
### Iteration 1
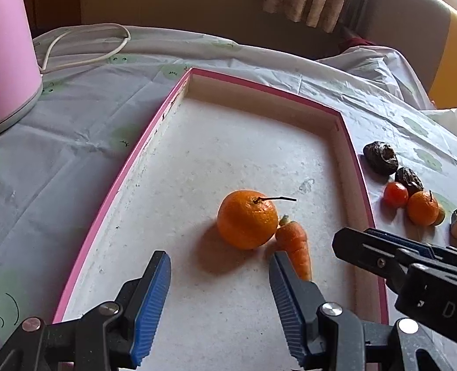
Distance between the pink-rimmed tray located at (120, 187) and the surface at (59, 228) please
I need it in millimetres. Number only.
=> 59
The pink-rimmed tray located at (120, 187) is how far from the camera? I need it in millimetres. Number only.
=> 169

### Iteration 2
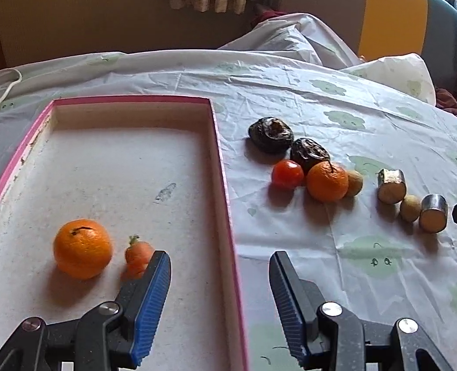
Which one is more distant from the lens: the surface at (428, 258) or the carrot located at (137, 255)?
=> surface at (428, 258)

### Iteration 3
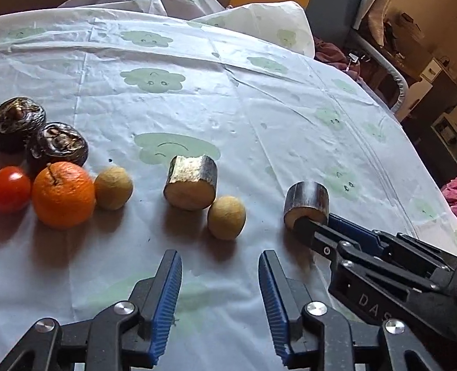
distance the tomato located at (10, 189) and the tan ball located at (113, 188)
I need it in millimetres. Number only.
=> 65
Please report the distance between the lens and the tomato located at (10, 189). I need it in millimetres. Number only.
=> 118

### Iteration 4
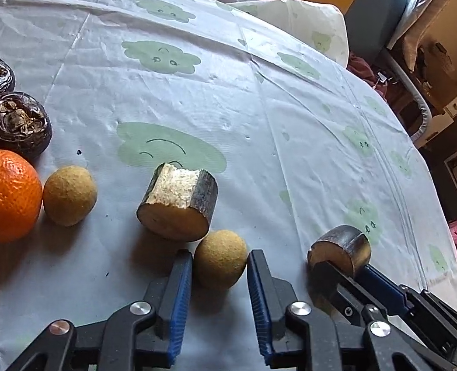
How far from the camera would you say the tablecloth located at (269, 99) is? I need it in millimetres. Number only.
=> 238
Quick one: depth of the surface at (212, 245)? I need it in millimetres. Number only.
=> 119
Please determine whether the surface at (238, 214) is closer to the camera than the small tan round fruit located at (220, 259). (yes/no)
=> no
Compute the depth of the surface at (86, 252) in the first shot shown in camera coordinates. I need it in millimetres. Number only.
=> 131
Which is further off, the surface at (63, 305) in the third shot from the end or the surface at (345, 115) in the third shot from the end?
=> surface at (345, 115) in the third shot from the end

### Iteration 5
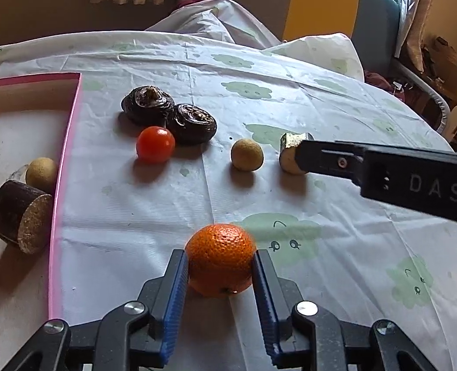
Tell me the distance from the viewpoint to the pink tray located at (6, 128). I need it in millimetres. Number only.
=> 176

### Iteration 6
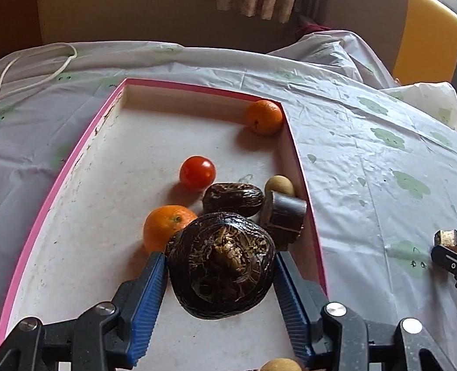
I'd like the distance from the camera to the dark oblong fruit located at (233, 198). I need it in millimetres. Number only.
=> 187
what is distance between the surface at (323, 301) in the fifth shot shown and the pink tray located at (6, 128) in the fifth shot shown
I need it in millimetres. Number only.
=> 286
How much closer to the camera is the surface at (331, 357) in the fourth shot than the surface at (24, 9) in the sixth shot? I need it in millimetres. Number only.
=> 852
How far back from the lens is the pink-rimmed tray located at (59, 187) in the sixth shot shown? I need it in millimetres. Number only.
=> 170
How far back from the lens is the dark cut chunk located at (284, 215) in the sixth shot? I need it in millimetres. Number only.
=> 182
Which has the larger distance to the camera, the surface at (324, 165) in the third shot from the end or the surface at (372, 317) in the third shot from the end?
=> surface at (324, 165) in the third shot from the end
